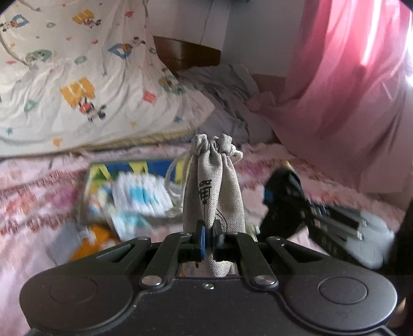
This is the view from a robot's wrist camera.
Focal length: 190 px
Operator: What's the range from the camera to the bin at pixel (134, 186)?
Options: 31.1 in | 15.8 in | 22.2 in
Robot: 15.8 in
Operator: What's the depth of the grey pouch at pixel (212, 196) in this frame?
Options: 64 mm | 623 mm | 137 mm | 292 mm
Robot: 137 mm
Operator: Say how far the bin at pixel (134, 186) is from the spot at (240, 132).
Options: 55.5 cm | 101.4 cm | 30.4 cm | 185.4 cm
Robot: 55.5 cm
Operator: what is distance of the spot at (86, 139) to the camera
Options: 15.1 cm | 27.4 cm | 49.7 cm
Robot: 49.7 cm
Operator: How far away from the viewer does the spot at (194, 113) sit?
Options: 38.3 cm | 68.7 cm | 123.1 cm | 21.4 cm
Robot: 68.7 cm
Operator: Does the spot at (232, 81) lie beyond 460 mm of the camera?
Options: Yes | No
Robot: Yes
